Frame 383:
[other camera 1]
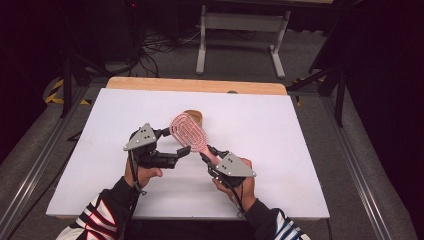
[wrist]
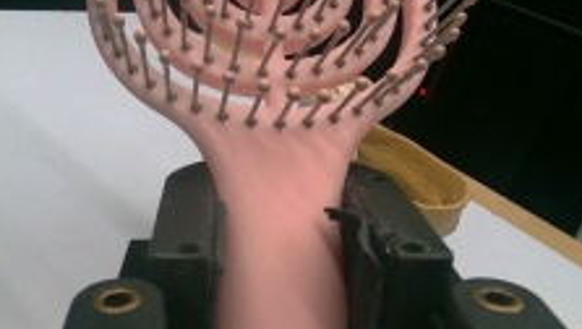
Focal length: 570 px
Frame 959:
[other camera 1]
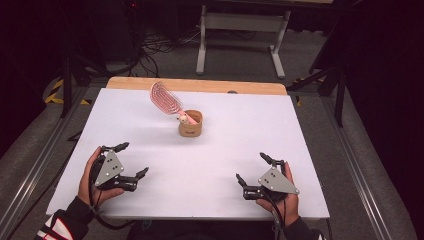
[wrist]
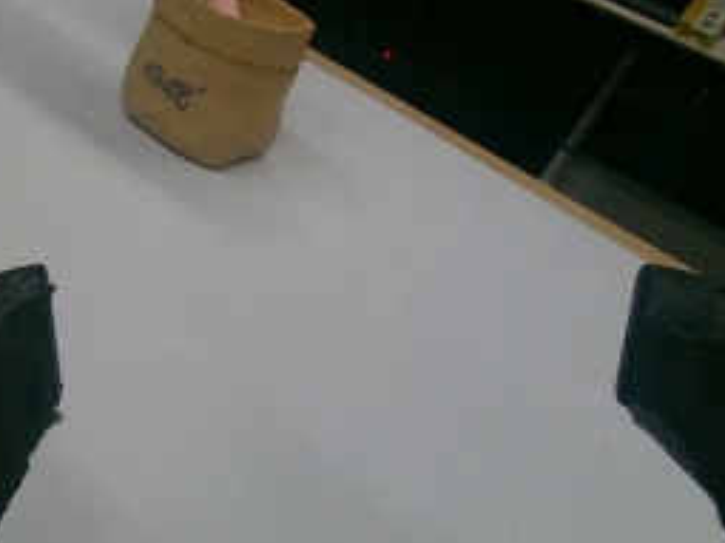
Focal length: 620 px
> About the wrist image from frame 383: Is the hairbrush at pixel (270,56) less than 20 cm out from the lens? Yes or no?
yes
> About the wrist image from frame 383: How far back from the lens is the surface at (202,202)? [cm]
8.9 cm
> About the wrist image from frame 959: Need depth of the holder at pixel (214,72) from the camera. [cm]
27.8 cm
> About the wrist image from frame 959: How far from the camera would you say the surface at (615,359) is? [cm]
31.5 cm
